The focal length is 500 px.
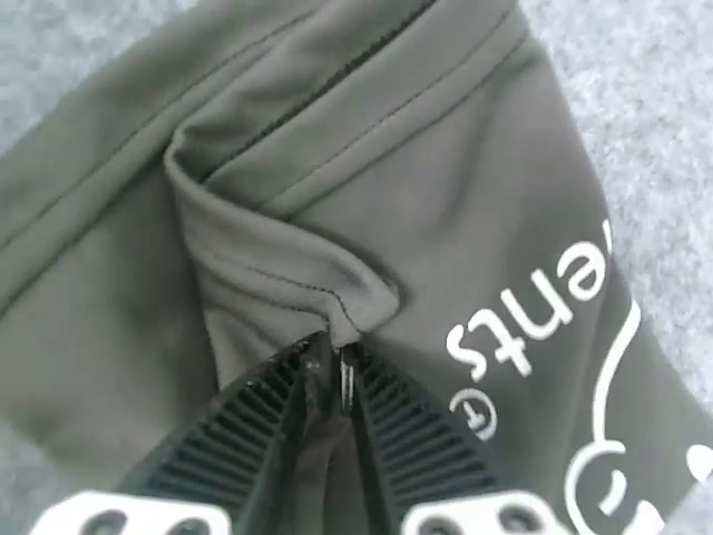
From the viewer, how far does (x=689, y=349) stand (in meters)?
0.164

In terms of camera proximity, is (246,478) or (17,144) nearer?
(246,478)

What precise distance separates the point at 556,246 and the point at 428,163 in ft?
0.130

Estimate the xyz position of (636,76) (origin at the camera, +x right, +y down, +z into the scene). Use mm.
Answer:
(85, -61, 160)

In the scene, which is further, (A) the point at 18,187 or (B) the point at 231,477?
(A) the point at 18,187

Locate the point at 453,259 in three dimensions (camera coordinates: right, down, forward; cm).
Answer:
(2.2, -0.2, 13.0)

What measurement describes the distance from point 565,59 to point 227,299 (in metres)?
0.123

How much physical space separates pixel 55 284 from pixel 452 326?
0.098 meters

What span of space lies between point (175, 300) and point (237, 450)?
5.2 cm

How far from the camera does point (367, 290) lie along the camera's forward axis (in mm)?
125

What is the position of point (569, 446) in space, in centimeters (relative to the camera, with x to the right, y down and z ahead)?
(5.4, 4.7, 13.4)

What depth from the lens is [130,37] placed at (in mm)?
130

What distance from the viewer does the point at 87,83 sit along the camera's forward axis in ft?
0.381

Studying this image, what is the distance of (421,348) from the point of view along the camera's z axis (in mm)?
130

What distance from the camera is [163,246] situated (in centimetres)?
12.6

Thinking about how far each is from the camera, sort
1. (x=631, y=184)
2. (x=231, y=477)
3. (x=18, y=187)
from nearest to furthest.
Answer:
(x=231, y=477) → (x=18, y=187) → (x=631, y=184)

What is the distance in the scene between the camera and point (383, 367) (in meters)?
0.117

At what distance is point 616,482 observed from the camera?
0.134 m

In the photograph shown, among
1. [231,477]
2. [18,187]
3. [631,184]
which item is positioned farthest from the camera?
[631,184]

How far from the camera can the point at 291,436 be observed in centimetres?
10.3

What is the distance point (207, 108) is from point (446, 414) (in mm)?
88

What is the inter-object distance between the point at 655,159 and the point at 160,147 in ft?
0.483
